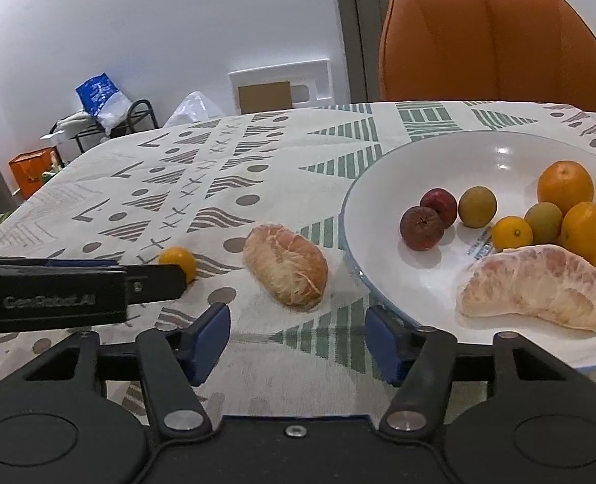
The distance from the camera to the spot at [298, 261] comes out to 21cm.
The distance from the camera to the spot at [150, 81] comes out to 169cm.
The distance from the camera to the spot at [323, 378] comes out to 17cm.
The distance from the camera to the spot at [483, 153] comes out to 25cm.
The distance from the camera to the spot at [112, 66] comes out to 165cm.
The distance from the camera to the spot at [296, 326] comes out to 19cm.
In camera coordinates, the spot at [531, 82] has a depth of 57cm.
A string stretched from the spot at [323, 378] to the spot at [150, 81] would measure 190cm.
